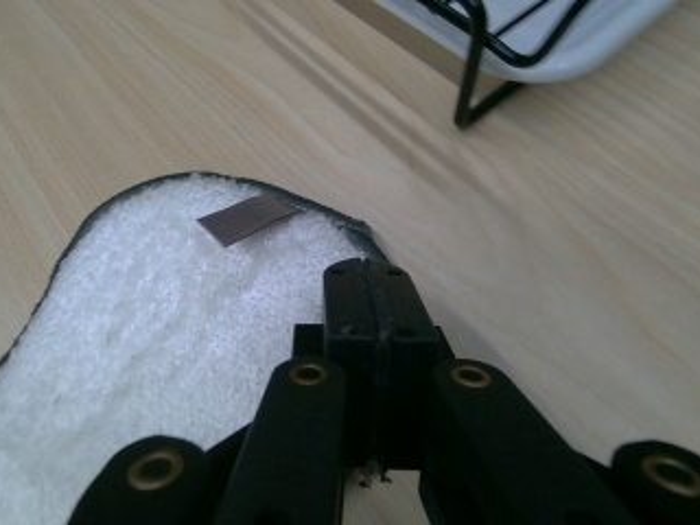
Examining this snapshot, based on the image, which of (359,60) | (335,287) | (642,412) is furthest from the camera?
(359,60)

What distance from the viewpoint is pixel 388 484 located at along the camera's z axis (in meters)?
0.095

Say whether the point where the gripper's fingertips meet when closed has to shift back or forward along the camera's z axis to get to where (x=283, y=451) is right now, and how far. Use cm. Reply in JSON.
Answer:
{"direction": "back", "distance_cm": 5.8}

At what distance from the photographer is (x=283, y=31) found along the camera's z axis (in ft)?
0.578

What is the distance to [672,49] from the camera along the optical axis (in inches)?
6.36

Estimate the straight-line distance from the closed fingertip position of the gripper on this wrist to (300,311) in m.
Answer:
0.013

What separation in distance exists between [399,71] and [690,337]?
0.115 m

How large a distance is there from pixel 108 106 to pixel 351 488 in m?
0.153

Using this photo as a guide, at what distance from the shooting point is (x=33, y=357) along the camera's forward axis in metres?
0.127

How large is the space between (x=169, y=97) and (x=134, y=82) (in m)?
0.017

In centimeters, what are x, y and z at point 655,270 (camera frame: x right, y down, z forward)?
(8.0, 0.2, 13.0)

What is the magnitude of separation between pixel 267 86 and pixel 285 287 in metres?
0.085

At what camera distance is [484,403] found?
0.215 ft

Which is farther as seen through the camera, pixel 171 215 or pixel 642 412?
pixel 171 215

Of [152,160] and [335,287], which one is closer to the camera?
[335,287]

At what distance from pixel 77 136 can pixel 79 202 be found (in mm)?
28

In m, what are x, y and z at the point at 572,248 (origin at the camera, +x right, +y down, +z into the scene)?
(0.060, -0.004, 0.134)

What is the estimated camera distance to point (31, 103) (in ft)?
0.554

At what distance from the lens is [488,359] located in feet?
0.402

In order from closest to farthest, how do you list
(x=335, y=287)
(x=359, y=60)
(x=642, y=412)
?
(x=335, y=287)
(x=642, y=412)
(x=359, y=60)

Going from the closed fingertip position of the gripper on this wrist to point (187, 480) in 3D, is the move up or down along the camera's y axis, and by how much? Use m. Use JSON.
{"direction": "down", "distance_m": 0.018}

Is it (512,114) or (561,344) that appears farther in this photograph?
(512,114)

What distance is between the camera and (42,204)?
0.150 metres

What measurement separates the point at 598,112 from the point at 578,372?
8.3 cm

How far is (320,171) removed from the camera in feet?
0.490

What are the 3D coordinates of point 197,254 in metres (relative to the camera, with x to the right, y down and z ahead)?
(-0.045, -0.002, 0.136)

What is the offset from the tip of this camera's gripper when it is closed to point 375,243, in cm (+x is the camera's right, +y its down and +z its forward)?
(0.7, -1.2, 2.5)
